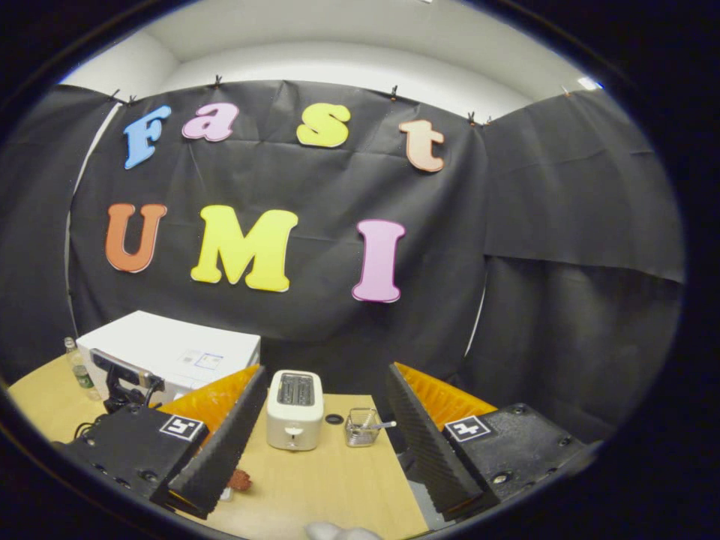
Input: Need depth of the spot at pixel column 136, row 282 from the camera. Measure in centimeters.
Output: Its depth is about 63.5 centimeters.
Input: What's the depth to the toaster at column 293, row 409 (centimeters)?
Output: The toaster at column 293, row 409 sits about 41.3 centimeters away.
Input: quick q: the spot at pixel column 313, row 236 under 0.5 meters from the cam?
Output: No
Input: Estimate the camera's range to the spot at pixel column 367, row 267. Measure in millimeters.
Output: Maybe 819 millimeters.
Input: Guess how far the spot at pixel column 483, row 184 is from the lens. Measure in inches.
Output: Depth: 34.6 inches.
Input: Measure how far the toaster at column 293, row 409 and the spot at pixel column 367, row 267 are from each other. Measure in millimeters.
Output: 554 millimeters
